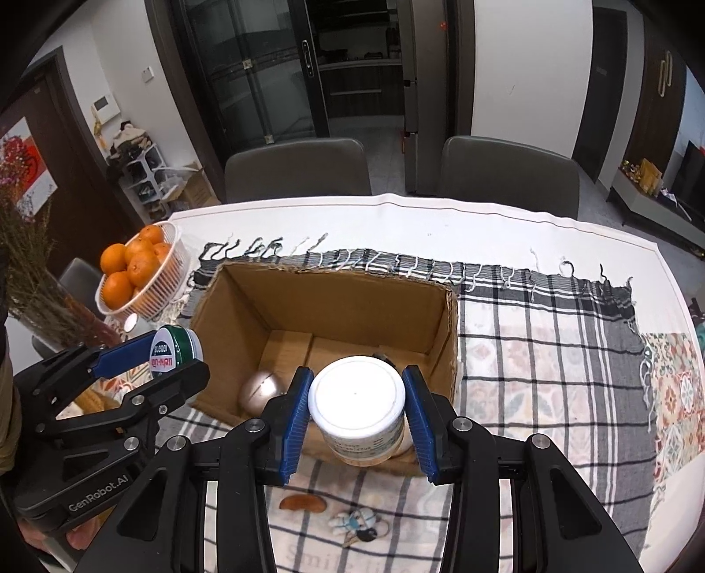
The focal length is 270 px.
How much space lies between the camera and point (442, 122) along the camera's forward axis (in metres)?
1.20

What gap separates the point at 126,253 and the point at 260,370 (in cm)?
38.9

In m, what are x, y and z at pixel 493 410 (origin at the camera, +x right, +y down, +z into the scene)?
(0.169, 0.131, 0.286)

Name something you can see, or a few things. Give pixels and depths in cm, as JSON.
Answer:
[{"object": "small figurine", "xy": [359, 524], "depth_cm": 21.3}, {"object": "white-lidded jar", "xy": [359, 410], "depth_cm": 9.9}]

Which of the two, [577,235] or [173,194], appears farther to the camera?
[173,194]

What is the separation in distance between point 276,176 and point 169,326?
0.54 metres

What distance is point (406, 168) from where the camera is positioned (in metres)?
1.56

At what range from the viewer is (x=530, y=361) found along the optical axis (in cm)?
31.1

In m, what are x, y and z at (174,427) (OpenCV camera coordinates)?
(-0.274, 0.186, 0.310)

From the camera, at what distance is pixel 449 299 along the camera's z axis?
21.0 centimetres

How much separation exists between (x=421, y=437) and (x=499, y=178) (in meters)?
0.61

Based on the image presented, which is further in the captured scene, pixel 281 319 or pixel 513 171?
pixel 513 171

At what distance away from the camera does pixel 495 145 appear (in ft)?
1.55

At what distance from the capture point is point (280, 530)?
0.753 feet

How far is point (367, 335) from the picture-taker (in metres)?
0.32

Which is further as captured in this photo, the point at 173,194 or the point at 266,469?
the point at 173,194

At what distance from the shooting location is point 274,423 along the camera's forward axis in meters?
0.08

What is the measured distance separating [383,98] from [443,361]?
10.502ft
